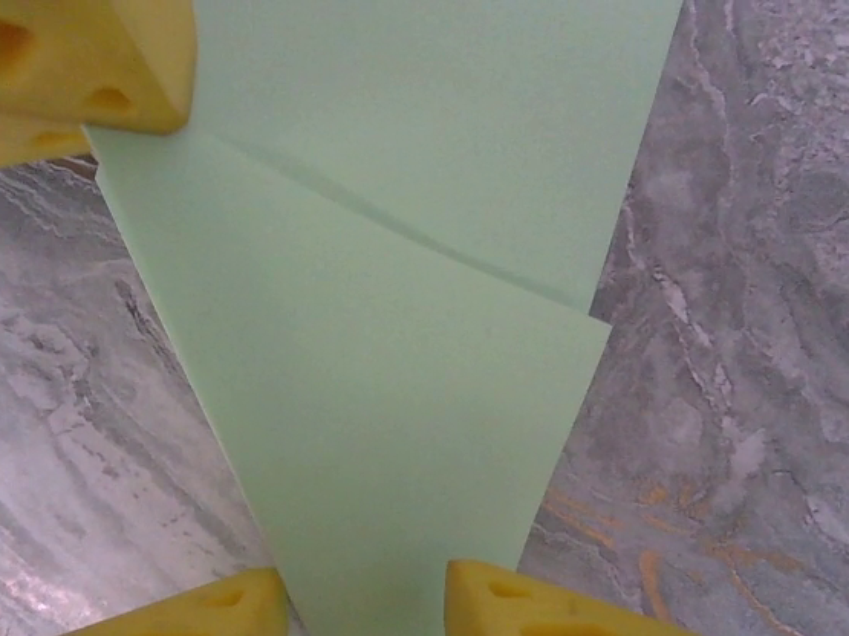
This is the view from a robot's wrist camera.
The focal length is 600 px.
Q1. How do I reposition the tool tip sideways and up or down so it's aimed at the green paper @ <374, 382>?
A1. 0.1 cm right, then 2.4 cm up

Q2. How far in front of the end effector tip, along its axis, is the green paper @ <374, 382>?
A2. 2.6 cm

